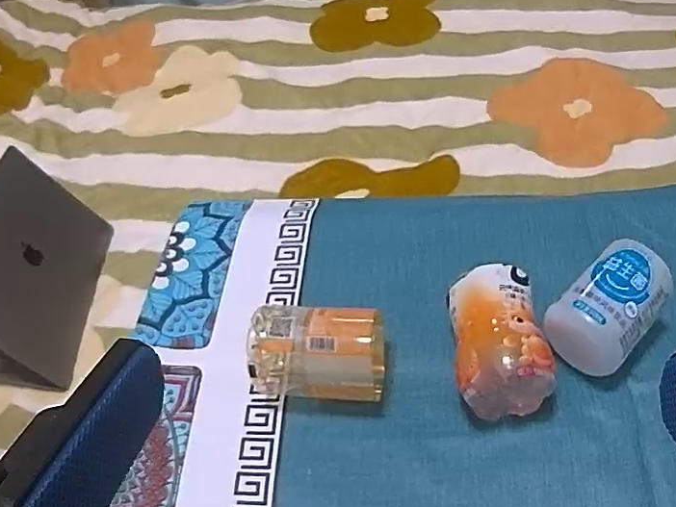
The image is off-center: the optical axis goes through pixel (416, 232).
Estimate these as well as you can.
If the camera's axes are x right, y down, z forward, what are the coordinates of the closed laptop relative to the camera, in inches?
Answer: (-19.0, 4.5, 23.8)
